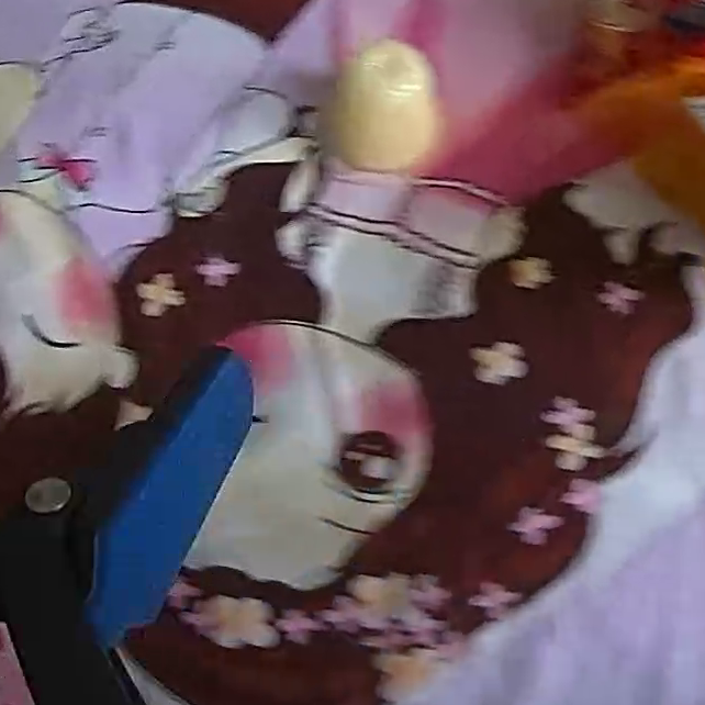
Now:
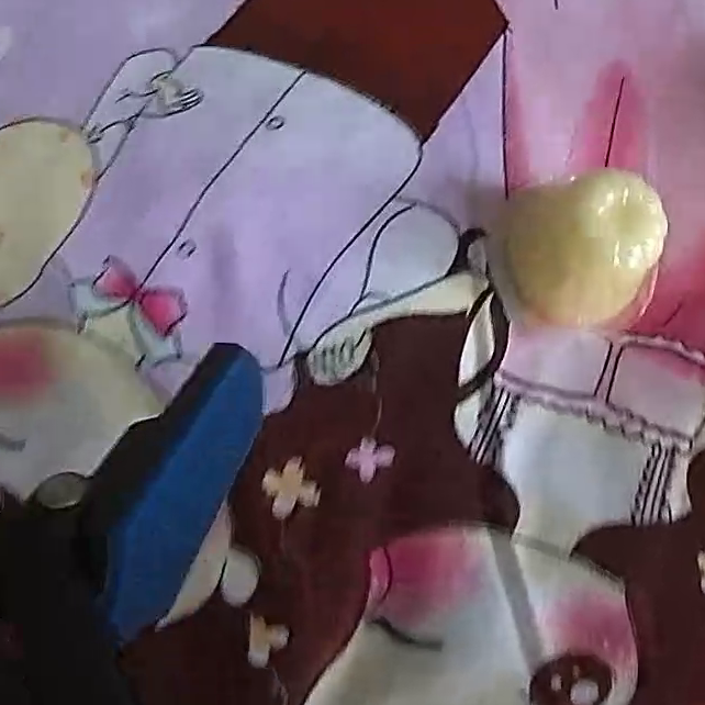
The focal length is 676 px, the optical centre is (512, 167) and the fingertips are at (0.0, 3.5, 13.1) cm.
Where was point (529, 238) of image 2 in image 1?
[335, 101]
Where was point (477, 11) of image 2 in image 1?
out of view
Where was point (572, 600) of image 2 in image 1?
[369, 383]
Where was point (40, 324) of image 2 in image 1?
out of view
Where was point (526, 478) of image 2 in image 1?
[333, 283]
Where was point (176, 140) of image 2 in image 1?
[98, 64]
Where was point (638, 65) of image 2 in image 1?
out of view
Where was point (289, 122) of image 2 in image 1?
[177, 45]
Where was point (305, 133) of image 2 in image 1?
[188, 51]
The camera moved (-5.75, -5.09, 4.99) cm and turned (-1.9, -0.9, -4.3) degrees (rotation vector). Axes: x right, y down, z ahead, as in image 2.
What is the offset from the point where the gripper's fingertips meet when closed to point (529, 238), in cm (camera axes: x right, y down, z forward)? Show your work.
In image 1: (335, 101)
Lens distortion: small
Corrected for the turn = (335, 101) rotated by (1.9, 0.9, 4.3) degrees = (352, 66)
Parallax in x = 352 - 529 = -177 px
Pixels from centre = 352 - 512 = -160 px
Depth = (focal length * move right - pixels from centre * move ahead) / parallax = (676 * (-5.75) - (-160) * 4.99) / (-177) = (-3887 - (-798.4)) / (-177) = -3088.6 / (-177) = 17.4 cm
Right of the camera = (x - centre x) * depth / focal length = (529 - 512) * 17.4 / 676 = 0.4 cm
Down from the camera = (y - centre y) * depth / focal length = (238 - 167) * 17.4 / 676 = 1.8 cm
Offset = (right, down, depth) - fingertips = (0.4, 1.8, 17.4) - (0.0, 3.5, 13.1) = (0.4, -1.7, 4.3) cm
Is that point where the fingertips would close? no
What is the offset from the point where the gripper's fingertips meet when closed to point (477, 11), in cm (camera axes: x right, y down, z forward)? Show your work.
In image 1: out of view, so can't triangulate
Estimated depth ~ 21.7 cm
Right of the camera = (x - centre x) * depth / focal length = (477 - 512) * 21.7 / 676 = -1.1 cm
Down from the camera = (y - centre y) * depth / focal length = (11 - 167) * 21.7 / 676 = -5.0 cm
Offset = (right, down, depth) - fingertips = (-1.1, -5.0, 21.7) - (0.0, 3.5, 13.1) = (-1.1, -8.5, 8.6) cm
Is that point where the fingertips would close? no
